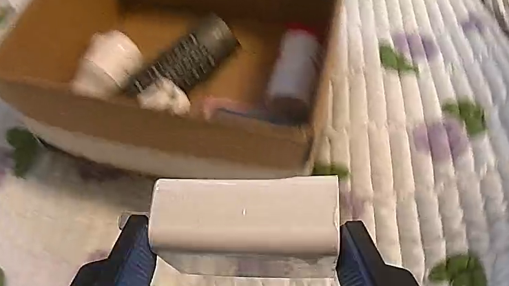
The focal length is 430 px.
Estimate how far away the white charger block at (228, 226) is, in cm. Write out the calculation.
True size ≈ 4.9 cm
Opposite edges: (149, 226), (339, 226)
Apparent size = 339 − 149 = 190 px
Distance = focal length × true size / apparent size = 430 × 4.9 / 190 = 11.1 cm
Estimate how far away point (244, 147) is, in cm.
23.6
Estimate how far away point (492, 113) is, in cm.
27.7
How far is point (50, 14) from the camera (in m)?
0.303
